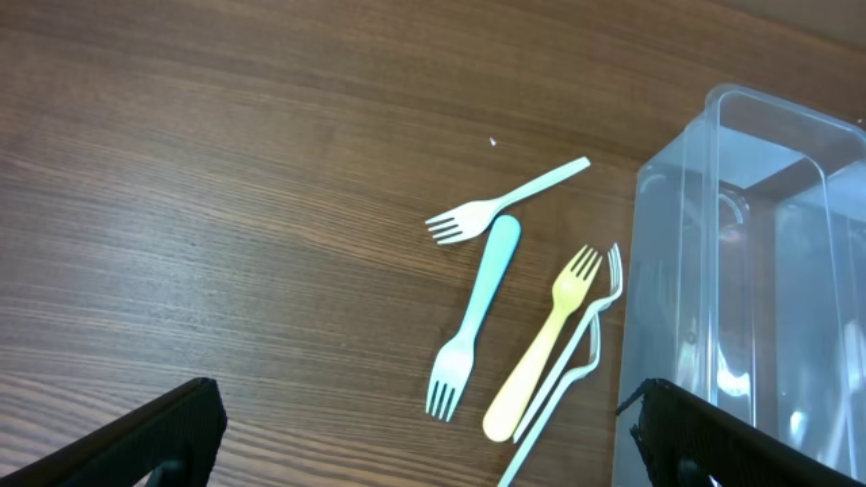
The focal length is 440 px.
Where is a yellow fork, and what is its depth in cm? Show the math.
Position in the image: (575, 277)
Edge pixels: (491, 439), (591, 249)
Size in the image = √((591 - 491)² + (439 - 249)²) = 215 px
Actual size ≈ 16.5 cm
Depth = focal length × actual size / size in the image = 440 × 16.5 / 215 = 33.8 cm
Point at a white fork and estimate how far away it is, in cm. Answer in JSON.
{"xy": [462, 223], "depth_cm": 33.8}
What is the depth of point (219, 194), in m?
0.314
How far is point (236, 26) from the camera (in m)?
0.361
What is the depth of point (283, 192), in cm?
32.3
